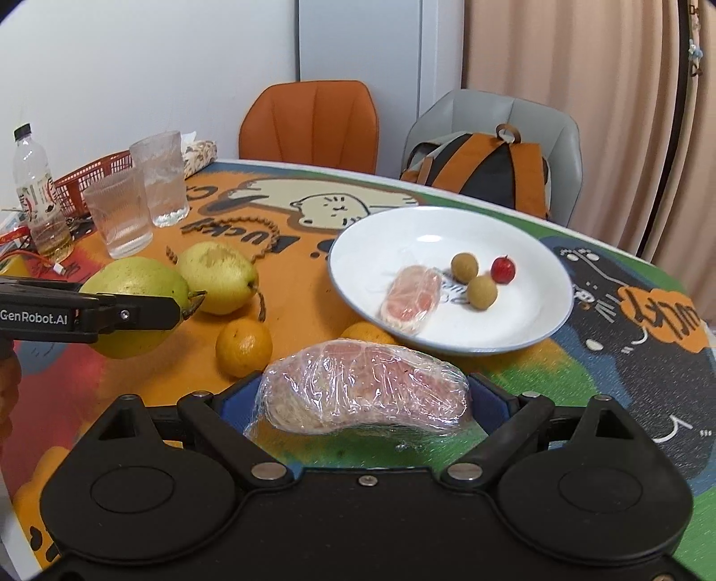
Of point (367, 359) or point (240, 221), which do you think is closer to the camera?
point (367, 359)

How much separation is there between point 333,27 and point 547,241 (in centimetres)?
108.8

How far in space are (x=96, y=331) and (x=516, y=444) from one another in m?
0.17

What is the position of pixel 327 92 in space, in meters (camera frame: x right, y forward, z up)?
(-0.141, 1.002, 0.704)

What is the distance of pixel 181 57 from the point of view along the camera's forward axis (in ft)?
2.21

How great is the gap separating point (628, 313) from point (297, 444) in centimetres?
34.2

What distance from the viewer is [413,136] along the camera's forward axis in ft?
2.68

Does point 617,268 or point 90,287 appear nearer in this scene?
point 90,287

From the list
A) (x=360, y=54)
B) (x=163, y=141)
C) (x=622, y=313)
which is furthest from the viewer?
(x=360, y=54)

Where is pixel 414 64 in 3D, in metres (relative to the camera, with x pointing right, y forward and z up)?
(0.151, 0.898, 0.757)

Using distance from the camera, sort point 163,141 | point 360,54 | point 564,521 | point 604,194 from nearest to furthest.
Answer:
point 564,521 → point 163,141 → point 360,54 → point 604,194

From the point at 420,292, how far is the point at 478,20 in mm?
1478

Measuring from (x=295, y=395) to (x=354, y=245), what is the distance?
0.656 ft

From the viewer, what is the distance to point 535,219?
1.454 feet

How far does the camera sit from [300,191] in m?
0.49

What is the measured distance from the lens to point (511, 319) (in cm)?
25.9

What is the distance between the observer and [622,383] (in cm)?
20.9

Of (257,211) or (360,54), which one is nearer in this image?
(257,211)

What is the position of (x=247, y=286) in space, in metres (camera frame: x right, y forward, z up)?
(-0.091, 0.243, 0.006)

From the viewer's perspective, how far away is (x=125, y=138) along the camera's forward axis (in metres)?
0.65

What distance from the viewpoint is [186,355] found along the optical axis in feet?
0.76

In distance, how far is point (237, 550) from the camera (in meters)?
0.04

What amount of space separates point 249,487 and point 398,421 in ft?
0.23
